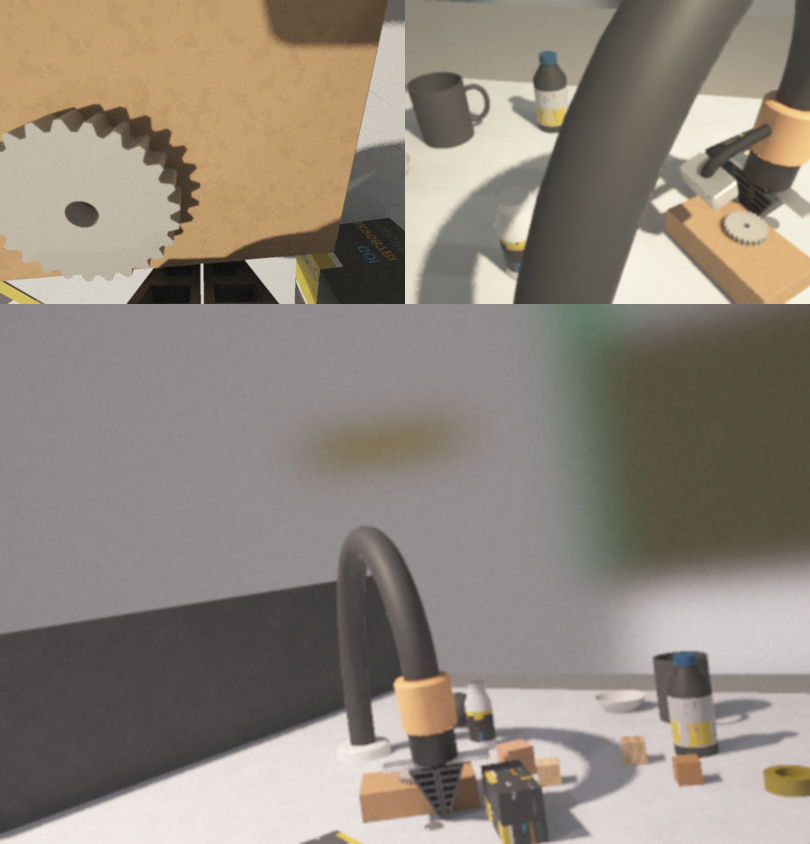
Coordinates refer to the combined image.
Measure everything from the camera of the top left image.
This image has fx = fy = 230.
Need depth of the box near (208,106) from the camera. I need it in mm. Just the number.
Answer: 57
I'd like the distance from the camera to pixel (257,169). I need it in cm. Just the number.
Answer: 6
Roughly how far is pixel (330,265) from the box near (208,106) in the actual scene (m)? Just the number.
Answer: 0.09
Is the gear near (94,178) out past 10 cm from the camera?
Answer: No.
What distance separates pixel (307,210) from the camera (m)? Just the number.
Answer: 0.07
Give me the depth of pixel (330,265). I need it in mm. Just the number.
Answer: 102
